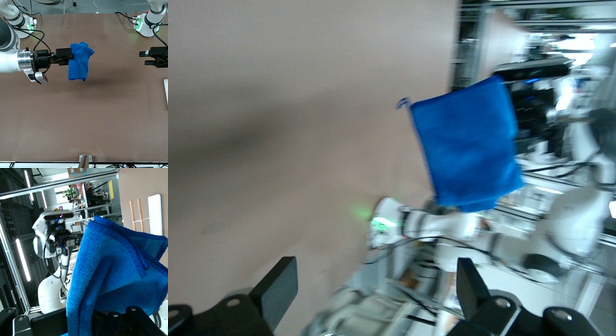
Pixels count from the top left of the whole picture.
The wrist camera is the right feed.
Give me the width of the towel near (468, 144), please.
A. 0.023 m
B. 0.037 m
C. 0.091 m
D. 0.058 m
C.
In this picture, how far from the camera is the towel near (468, 144)?
A. 0.093 m
B. 0.158 m
C. 0.270 m
C.
